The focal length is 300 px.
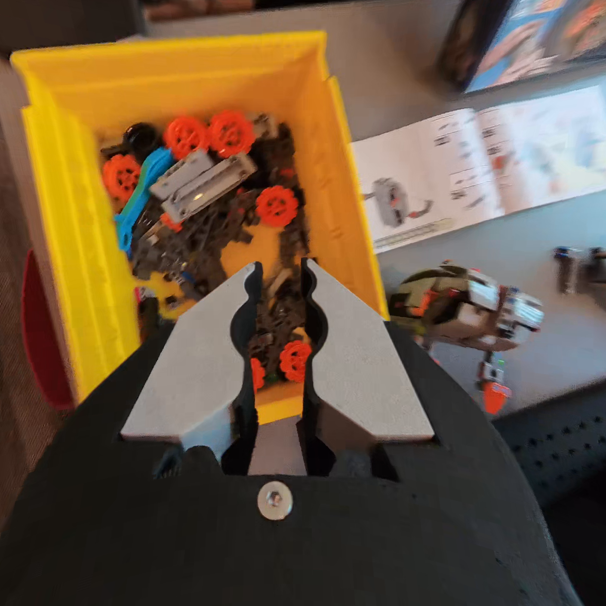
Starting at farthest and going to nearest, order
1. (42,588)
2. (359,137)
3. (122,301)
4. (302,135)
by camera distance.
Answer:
1. (359,137)
2. (302,135)
3. (122,301)
4. (42,588)

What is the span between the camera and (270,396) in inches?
11.30

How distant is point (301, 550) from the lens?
0.152 ft

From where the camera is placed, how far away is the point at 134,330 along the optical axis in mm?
263

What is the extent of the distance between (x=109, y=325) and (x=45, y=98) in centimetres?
16.7

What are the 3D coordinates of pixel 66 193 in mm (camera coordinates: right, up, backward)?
(-169, 78, -200)

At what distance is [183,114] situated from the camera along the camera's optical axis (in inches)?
10.07

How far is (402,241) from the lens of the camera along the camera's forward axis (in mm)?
337

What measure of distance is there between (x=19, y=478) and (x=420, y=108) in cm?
136.0

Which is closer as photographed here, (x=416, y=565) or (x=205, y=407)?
(x=416, y=565)

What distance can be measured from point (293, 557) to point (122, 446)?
0.040 m

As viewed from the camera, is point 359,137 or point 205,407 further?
point 359,137

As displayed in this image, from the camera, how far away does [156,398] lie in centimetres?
7.0

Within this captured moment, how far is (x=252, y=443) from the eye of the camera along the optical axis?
1.001 ft

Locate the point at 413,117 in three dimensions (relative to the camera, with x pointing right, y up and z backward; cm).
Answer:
(12.5, 21.3, -34.4)

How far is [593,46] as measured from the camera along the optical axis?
34.0cm

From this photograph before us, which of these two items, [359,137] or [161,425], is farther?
[359,137]

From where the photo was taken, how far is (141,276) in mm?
277

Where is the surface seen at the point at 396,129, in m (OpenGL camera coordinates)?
(0.101, 0.191, -0.330)

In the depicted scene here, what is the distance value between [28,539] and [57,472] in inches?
0.41

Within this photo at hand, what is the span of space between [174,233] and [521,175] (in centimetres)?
39.1

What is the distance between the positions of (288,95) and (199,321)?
260 mm

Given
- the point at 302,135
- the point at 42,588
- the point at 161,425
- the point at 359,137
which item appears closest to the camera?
the point at 42,588
